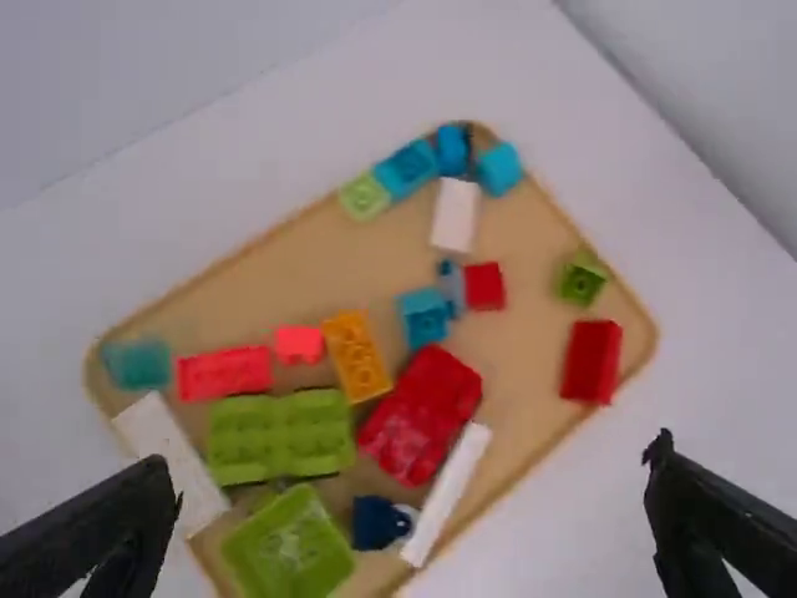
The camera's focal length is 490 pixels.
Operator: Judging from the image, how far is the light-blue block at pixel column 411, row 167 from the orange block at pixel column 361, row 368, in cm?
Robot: 17.1 centimetres
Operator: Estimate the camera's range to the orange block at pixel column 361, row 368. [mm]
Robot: 348 millimetres
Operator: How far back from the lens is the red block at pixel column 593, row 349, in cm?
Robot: 37.2 centimetres
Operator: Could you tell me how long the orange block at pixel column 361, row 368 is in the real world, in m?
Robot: 0.065 metres
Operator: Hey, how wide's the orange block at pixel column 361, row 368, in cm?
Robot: 3.1 centimetres
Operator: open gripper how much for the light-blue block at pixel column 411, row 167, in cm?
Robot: 3.5 centimetres
